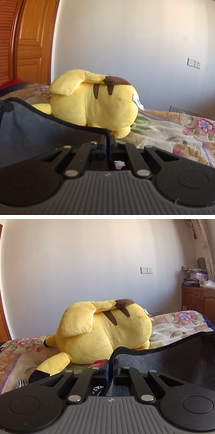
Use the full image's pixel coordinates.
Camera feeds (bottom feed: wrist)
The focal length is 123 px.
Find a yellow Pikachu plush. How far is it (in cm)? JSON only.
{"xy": [104, 333], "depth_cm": 43.3}
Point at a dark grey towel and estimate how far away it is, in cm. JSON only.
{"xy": [168, 368], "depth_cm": 18.3}
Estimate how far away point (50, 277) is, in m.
1.17
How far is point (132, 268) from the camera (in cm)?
130.5
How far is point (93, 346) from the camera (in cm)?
40.9
